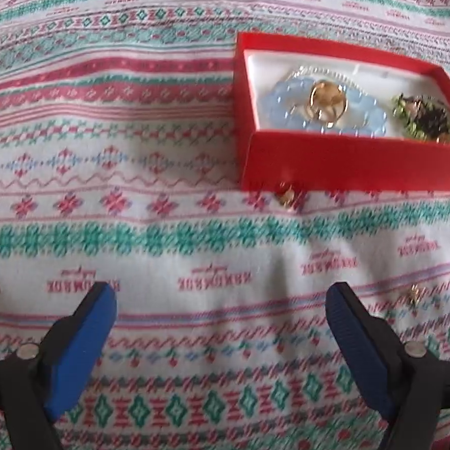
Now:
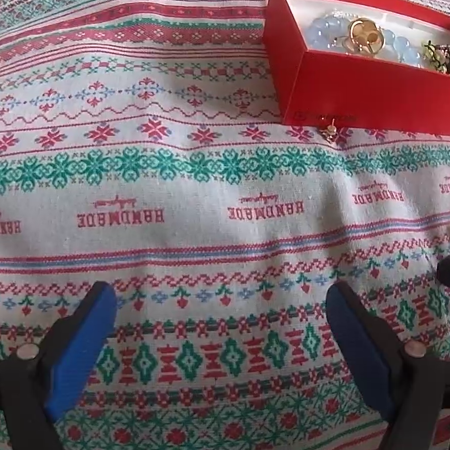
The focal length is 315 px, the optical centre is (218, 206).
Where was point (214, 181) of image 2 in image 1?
[167, 254]
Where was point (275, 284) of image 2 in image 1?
[218, 350]
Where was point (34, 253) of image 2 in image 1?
[12, 311]
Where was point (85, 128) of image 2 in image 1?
[54, 197]
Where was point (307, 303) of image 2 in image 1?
[247, 367]
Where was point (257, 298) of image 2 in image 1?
[202, 361]
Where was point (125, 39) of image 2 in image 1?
[96, 98]
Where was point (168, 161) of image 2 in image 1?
[125, 236]
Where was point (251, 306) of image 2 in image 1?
[195, 368]
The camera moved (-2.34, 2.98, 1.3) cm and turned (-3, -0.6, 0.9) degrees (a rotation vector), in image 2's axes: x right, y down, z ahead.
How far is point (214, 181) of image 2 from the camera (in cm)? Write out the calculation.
Same point in image 1: (167, 254)
Lens distortion: small
Without the rotation = (167, 254) rotated by (3, 0.6, -0.9) degrees = (171, 238)
Parallax in y = 238 - 181 = 57 px
Pixels from centre = 238 - 206 = 32 px
Depth = (focal length * move down - pixels from centre * move ahead) / parallax = (315 * 2.98 - 32 * 1.3) / 57 = (938.7 - 41.6) / 57 = 897.1 / 57 = 15.7 cm
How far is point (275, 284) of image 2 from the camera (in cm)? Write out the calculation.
Same point in image 1: (218, 350)
Lens distortion: too large to triangulate
Depth by eye ~ 13.9 cm
